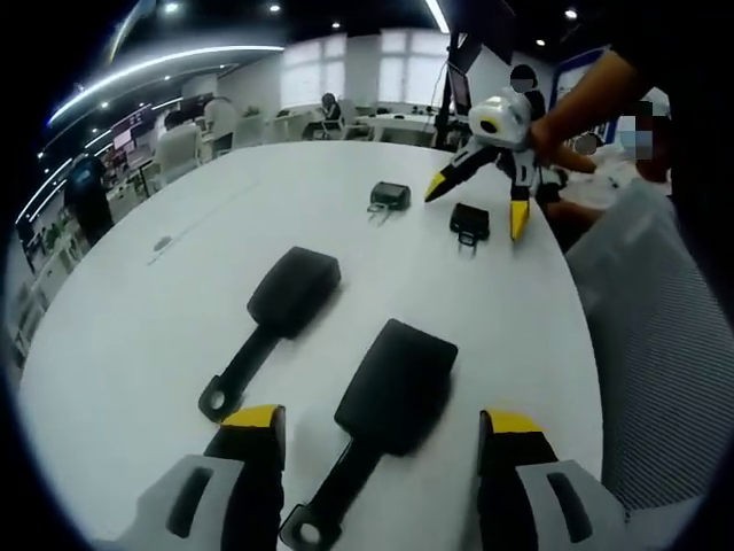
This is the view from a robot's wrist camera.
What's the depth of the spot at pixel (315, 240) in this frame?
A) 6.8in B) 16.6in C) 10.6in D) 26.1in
C) 10.6in
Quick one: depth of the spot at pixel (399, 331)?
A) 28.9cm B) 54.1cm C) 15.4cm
C) 15.4cm
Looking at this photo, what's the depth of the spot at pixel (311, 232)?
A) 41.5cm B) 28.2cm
B) 28.2cm
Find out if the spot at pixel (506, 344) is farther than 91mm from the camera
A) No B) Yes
B) Yes
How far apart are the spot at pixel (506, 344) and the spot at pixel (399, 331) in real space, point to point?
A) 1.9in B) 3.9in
B) 3.9in
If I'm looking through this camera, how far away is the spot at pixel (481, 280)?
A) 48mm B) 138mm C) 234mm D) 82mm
C) 234mm
